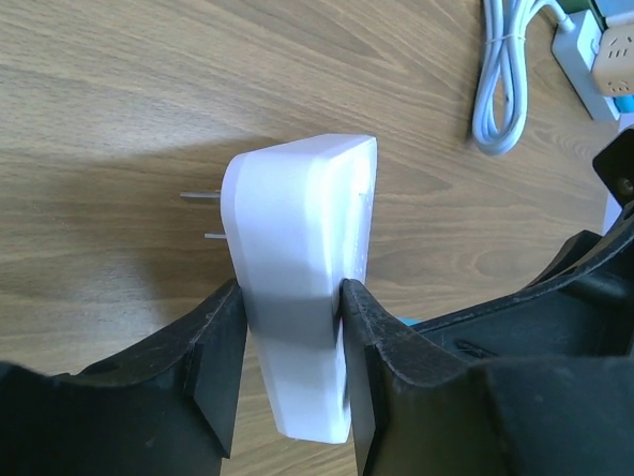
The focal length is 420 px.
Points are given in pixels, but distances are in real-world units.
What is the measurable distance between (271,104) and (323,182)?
134 millimetres

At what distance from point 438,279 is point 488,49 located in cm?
19.5

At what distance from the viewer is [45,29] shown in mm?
159

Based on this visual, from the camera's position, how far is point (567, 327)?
14.9 cm

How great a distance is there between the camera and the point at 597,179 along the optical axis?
596 millimetres

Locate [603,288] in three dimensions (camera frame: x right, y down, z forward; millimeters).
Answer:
(98, 17, 144)

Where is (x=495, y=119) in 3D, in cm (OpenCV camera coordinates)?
(16.4, -10.9, 38.8)

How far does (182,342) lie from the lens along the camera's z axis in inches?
3.49

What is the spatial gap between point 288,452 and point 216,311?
0.20m

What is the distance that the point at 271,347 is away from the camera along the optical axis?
144mm

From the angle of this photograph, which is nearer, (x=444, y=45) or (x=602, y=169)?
(x=602, y=169)

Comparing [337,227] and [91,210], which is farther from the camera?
[91,210]

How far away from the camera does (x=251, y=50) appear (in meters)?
0.22

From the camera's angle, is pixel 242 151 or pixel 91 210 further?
pixel 242 151

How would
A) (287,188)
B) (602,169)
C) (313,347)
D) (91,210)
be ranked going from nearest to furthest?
1. (287,188)
2. (313,347)
3. (91,210)
4. (602,169)

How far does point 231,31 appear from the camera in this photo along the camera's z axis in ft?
0.69

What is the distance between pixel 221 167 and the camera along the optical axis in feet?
0.70

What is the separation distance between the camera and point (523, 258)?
46.6 centimetres

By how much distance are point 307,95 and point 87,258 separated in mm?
147

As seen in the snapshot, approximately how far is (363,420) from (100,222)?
144mm

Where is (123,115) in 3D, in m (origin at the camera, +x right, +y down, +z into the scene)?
(-0.085, -0.054, 0.181)

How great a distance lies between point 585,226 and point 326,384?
577 millimetres

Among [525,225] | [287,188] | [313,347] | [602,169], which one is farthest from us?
[525,225]
